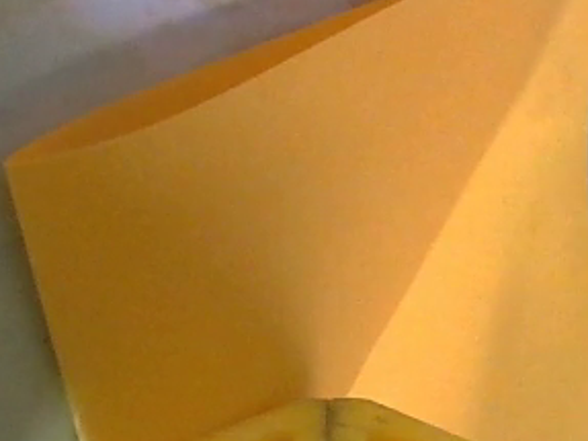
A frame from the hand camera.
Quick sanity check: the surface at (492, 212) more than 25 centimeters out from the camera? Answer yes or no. no
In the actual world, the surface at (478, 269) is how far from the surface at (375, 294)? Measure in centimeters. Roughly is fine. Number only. 2
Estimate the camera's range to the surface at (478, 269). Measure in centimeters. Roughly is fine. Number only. 11
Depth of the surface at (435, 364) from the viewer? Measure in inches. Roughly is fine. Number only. 4
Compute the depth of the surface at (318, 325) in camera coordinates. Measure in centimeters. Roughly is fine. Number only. 9
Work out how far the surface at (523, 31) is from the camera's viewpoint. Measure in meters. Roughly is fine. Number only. 0.11
